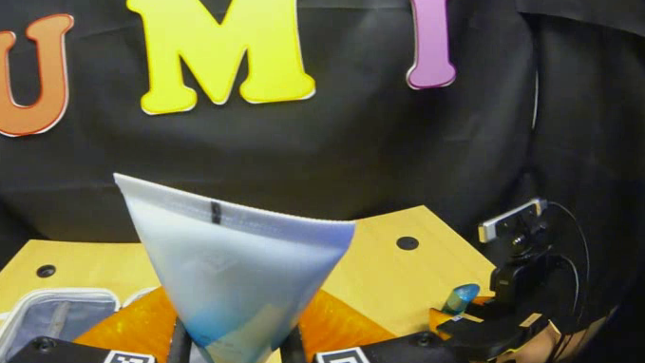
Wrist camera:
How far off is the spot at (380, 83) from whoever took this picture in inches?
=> 24.1 inches
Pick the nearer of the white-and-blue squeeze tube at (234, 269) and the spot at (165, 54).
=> The white-and-blue squeeze tube at (234, 269)
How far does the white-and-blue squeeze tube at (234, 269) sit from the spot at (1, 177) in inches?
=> 31.3 inches
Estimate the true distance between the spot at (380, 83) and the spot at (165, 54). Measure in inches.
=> 17.6 inches
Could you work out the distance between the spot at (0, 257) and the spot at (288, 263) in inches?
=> 39.7 inches
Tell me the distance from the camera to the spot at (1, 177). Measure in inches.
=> 16.0 inches
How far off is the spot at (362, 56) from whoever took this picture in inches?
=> 22.7 inches
